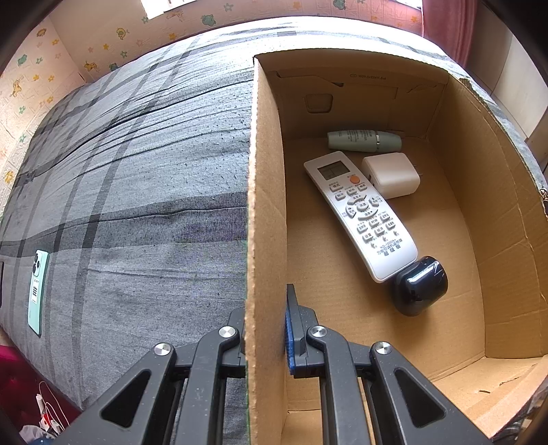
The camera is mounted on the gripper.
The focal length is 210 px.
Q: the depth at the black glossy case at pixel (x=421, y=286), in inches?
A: 4.7 in.
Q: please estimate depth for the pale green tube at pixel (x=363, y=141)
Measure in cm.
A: 19.4 cm.
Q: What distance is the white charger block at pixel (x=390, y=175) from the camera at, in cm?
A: 16.6 cm.
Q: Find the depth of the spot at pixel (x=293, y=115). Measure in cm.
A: 20.2 cm.
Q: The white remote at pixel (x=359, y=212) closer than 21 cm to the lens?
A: Yes.
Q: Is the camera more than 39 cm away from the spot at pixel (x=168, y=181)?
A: No.
